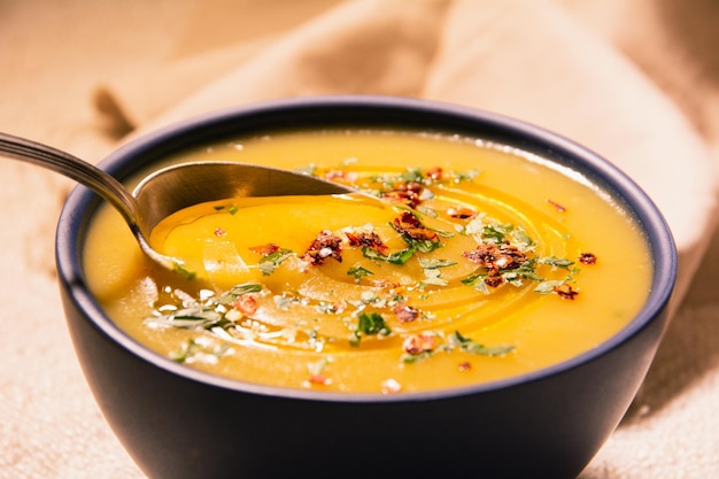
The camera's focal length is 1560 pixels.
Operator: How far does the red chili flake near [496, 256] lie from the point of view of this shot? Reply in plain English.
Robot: From where the picture was taken, the red chili flake near [496, 256] is about 368 mm away.
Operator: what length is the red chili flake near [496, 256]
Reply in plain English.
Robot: A ruler laid along the red chili flake near [496, 256] would read about 15 mm.
